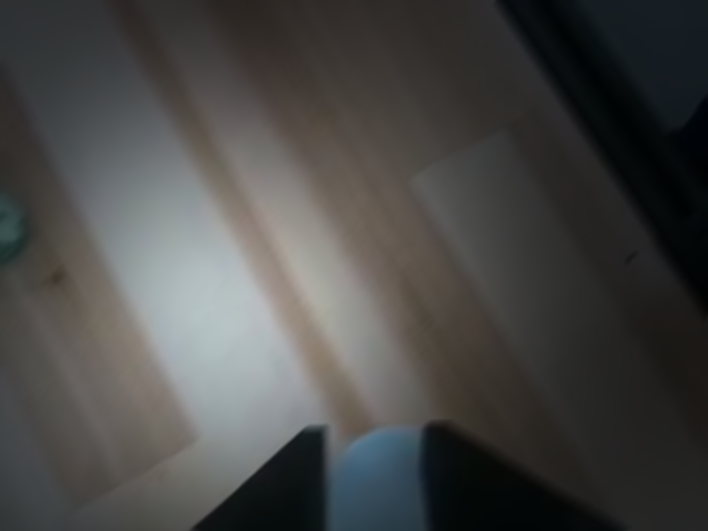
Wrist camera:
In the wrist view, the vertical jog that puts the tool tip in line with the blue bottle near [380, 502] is 0.006 m down.
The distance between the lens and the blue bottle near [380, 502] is 0.106 m.
